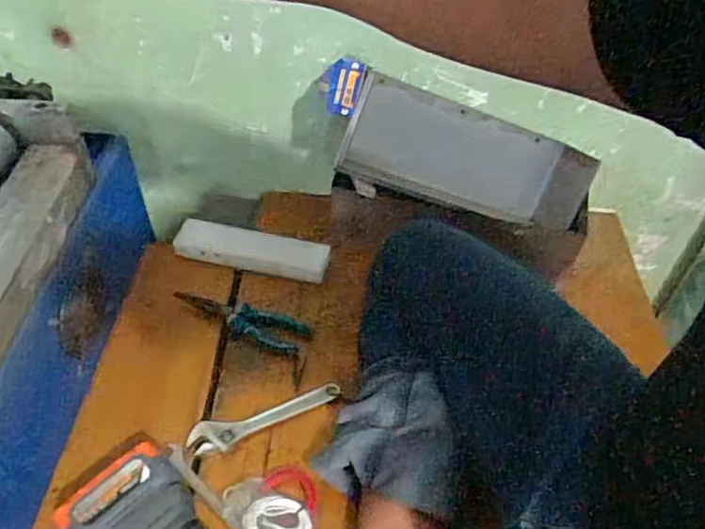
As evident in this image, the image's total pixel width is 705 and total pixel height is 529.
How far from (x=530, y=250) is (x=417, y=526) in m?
0.375

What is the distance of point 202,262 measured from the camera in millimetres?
935

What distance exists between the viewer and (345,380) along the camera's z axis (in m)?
0.797

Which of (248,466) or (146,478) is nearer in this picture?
(146,478)

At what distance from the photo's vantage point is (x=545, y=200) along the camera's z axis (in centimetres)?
97.3

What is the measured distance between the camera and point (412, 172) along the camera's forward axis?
0.931m

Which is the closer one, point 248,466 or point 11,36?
point 248,466

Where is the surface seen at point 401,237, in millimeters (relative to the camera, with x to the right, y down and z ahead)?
(61, -33, 775)

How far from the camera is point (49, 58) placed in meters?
0.895

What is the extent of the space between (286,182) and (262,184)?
0.044m

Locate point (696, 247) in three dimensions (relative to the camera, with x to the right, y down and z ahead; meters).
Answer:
(0.616, -0.031, 1.113)

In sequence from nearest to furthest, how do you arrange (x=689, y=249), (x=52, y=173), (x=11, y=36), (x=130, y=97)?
(x=52, y=173)
(x=11, y=36)
(x=130, y=97)
(x=689, y=249)

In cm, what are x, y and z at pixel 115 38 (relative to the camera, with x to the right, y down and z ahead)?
(-32.9, -31.4, 86.4)

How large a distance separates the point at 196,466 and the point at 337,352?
0.232 meters

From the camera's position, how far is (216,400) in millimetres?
810

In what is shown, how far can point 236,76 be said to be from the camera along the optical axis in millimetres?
906

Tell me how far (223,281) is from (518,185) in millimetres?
472

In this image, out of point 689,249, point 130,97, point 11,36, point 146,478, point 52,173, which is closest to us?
point 146,478

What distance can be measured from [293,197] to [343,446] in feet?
1.686

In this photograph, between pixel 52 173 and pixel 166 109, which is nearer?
pixel 52 173

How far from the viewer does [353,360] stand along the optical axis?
2.705ft

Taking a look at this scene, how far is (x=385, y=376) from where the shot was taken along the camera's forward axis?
681 mm

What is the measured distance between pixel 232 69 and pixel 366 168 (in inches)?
9.37
